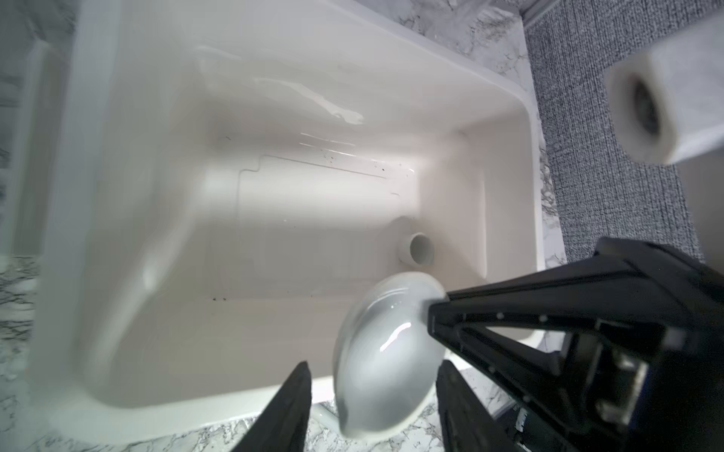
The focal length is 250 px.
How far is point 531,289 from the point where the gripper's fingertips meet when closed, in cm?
7.5

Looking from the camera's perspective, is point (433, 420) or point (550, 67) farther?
point (550, 67)

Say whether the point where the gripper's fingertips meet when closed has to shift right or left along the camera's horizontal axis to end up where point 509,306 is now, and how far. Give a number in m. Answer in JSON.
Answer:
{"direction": "right", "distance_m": 0.055}

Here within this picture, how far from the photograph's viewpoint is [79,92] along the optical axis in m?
0.106

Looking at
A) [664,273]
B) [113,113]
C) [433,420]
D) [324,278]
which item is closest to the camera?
[664,273]

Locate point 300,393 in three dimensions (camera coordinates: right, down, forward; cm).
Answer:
(-2.2, 4.6, 7.8)

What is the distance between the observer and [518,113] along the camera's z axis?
0.257 m

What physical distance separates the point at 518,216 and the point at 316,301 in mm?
243

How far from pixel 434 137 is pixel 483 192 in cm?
8.9

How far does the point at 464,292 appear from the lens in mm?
119

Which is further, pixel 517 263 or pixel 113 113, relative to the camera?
pixel 517 263

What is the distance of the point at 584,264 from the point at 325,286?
0.863 ft

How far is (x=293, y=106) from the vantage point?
0.844ft

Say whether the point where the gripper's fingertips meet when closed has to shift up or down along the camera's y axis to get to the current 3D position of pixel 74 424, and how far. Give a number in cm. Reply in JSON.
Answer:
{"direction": "down", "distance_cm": 1.8}

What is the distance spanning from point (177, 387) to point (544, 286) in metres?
0.173

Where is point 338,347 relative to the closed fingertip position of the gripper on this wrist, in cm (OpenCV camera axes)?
(-1.2, -0.8, 0.6)

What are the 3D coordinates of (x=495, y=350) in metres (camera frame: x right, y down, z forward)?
(0.055, 0.050, 0.113)

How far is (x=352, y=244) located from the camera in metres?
0.339

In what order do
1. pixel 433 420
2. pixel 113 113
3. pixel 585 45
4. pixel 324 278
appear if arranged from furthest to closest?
pixel 585 45 → pixel 433 420 → pixel 324 278 → pixel 113 113

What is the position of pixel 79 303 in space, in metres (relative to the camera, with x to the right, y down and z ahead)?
(-0.117, 0.026, 0.101)

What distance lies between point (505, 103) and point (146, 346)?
1.100 feet

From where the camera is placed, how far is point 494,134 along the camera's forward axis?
280mm

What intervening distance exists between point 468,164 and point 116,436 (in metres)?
0.340

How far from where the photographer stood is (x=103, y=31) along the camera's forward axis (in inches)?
4.40

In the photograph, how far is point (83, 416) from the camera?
98 mm

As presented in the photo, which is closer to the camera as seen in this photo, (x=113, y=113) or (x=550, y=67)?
(x=113, y=113)

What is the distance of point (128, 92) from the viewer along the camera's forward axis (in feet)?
0.419
